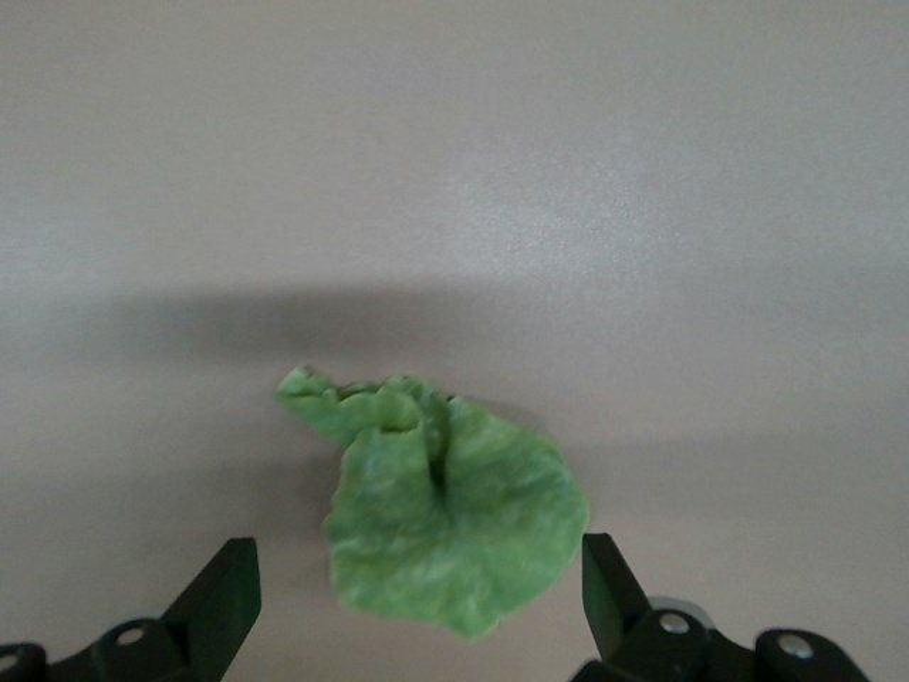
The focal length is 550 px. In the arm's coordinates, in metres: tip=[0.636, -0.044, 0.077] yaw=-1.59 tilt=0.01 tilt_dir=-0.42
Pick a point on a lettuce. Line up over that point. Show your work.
Lettuce: at (456, 519)
Where the gripper would land: (430, 467)
Gap right in the picture ≈ 0.010 m
Gap up in the picture ≈ -0.023 m
Picture right, in the arm's axes = (cos(yaw), sin(yaw)) = (cos(-1.59), sin(-1.59)) = (-0.019, -1.000)
Picture up, in the arm's axes = (-sin(yaw), cos(yaw)) = (1.000, -0.019)
Move = gap right · picture right + gap up · picture up = 0.010 · (-0.019, -1.000) + (-0.023) · (1.000, -0.019) = (-0.023, -0.010) m
Goal = tip + move = (0.636, -0.044) + (-0.023, -0.010) = (0.613, -0.054) m
Distance to move = √((-0.023)² + (-0.010)²) = 0.025 m
Lined up to begin with (within 0.02 m)? 0.025 ≥ 0.02, so no
